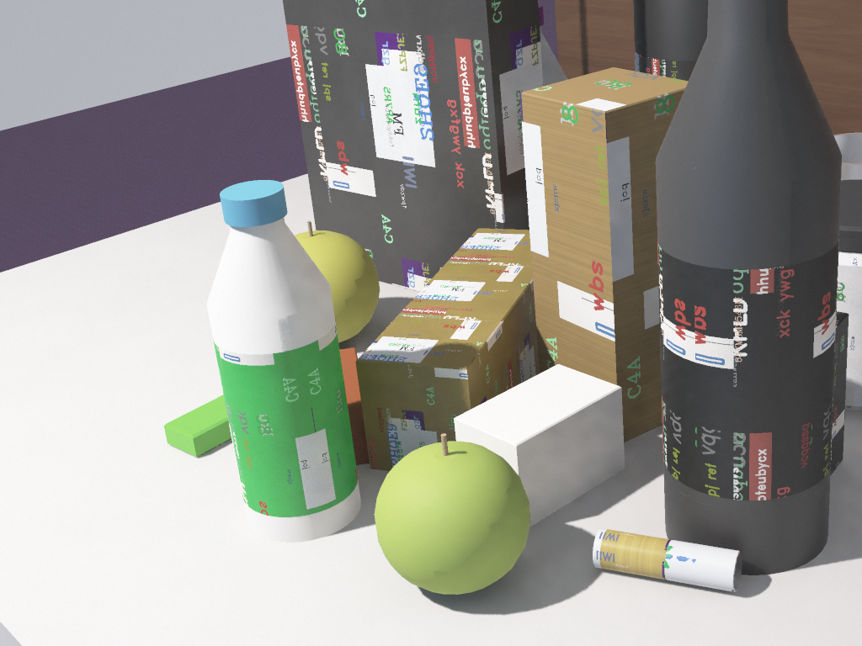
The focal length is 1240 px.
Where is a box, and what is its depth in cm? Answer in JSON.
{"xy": [599, 229], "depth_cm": 63.9}
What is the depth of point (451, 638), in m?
0.55
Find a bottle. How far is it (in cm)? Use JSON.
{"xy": [281, 373], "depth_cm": 58.9}
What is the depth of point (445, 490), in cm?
54.3
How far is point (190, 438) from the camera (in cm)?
71.2
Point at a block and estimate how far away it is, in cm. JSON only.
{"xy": [552, 435], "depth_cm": 61.1}
